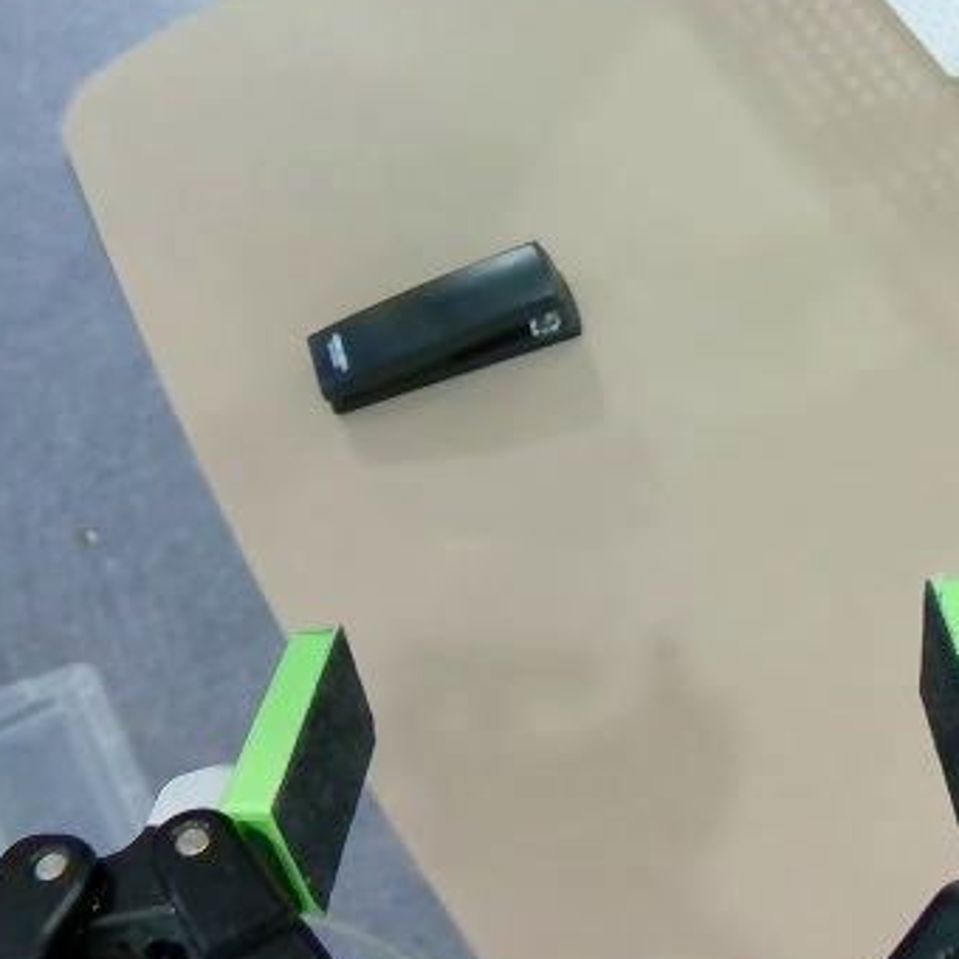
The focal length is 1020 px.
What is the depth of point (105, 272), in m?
1.503
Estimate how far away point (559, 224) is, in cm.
48.9
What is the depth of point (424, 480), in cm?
45.5
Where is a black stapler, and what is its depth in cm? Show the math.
Location: (506, 308)
Endpoints: (316, 368), (565, 285)
Span in the image = √((565 - 316)² + (368 - 285)²) = 262 px
True span ≈ 11.4 cm
Distance = focal length × true span / span in the image = 1020 × 11.4 / 262 = 44.4 cm
